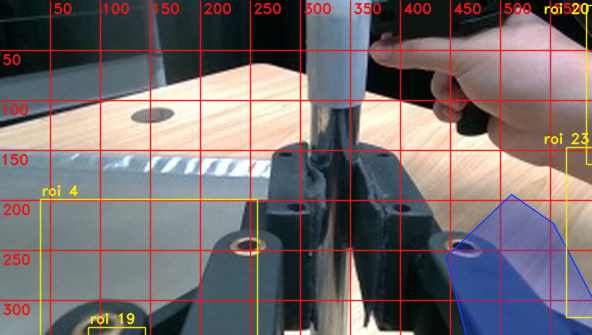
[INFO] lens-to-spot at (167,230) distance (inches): 12.5
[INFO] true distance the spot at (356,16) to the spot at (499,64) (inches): 8.1
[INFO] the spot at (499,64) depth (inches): 9.8
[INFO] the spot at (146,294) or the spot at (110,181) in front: spot at (146,294)
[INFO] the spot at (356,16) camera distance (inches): 3.0
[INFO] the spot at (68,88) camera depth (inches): 63.8
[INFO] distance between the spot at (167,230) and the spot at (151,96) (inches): 12.2
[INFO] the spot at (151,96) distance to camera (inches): 22.5
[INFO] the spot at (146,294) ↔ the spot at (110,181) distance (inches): 6.0
